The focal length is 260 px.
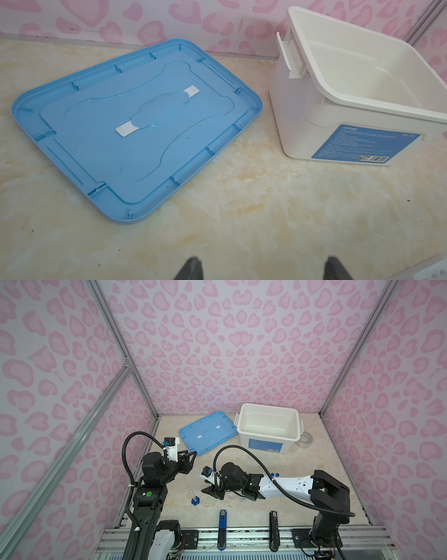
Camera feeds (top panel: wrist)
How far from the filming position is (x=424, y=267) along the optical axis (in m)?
0.356

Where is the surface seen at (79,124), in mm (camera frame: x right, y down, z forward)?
(-201, -22, 406)

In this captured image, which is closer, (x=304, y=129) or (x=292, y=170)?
(x=304, y=129)

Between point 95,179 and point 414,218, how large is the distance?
21.57 inches

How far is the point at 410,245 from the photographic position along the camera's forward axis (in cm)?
42.9

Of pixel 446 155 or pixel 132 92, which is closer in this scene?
pixel 132 92

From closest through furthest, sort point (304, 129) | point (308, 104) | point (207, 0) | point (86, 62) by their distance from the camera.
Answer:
point (308, 104) < point (304, 129) < point (86, 62) < point (207, 0)

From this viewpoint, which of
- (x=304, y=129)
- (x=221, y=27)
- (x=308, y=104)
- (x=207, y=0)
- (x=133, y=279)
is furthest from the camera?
(x=221, y=27)

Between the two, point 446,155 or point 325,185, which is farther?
point 446,155

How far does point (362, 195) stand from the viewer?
467mm

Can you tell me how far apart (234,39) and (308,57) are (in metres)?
0.302

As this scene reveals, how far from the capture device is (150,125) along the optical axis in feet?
1.432

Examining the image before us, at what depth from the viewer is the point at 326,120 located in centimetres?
37.7

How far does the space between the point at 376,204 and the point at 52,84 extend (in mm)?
572

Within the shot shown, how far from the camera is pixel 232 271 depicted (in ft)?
1.127

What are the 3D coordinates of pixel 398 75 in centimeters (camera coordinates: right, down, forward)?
(40.4, -13.9, 54.4)

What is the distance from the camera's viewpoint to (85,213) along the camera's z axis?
0.345 m

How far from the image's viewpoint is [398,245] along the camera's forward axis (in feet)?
1.381

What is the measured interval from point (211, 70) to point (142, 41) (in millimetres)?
159

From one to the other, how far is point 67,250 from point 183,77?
318 mm

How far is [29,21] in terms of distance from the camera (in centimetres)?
49.8

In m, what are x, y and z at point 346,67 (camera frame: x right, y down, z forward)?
(0.283, -0.155, 0.558)

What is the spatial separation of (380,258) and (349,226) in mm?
63
